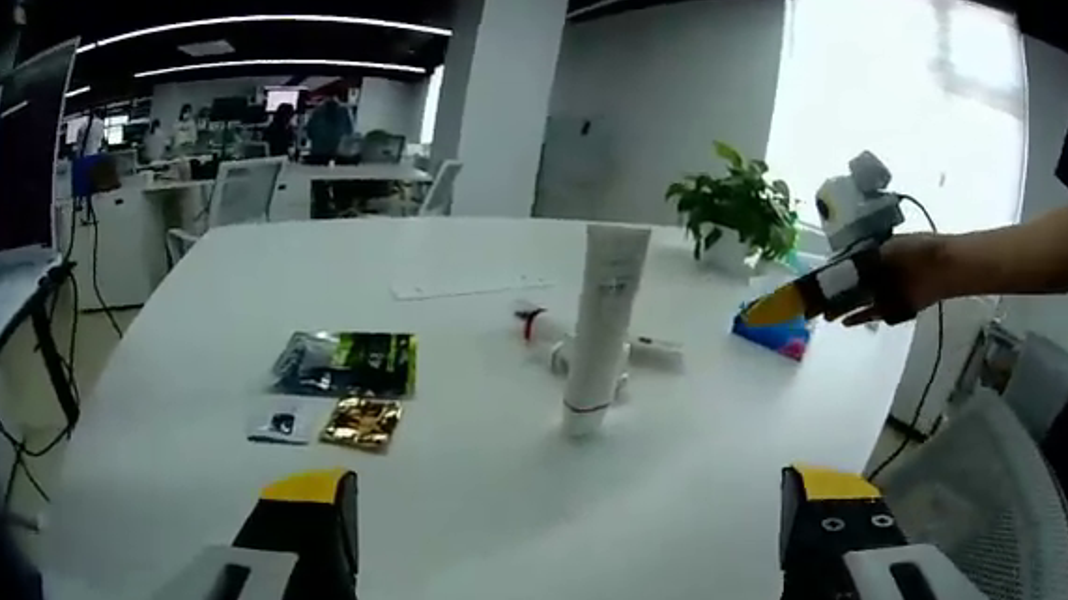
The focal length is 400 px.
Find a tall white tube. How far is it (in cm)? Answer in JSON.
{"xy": [599, 328], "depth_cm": 30.2}
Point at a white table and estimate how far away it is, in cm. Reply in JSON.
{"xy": [509, 537], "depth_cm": 22.5}
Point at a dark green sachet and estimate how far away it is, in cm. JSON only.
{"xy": [348, 361], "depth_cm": 36.6}
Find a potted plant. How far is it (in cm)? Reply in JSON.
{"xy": [737, 210], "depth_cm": 98.6}
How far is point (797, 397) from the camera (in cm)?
45.7
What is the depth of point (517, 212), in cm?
321.3
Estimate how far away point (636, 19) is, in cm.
305.3
